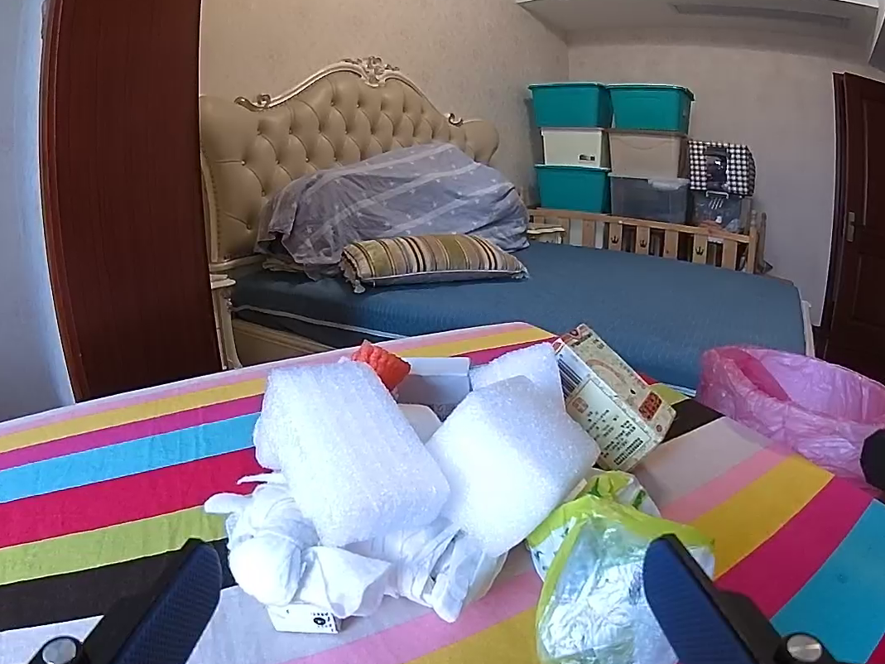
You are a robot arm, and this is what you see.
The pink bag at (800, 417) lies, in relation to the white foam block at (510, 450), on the right side of it in the image.
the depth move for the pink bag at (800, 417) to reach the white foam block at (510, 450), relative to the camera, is closer
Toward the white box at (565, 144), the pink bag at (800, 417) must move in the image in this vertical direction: up.
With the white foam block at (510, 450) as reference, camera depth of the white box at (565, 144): farther.
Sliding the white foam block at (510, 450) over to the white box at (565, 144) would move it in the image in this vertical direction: up.
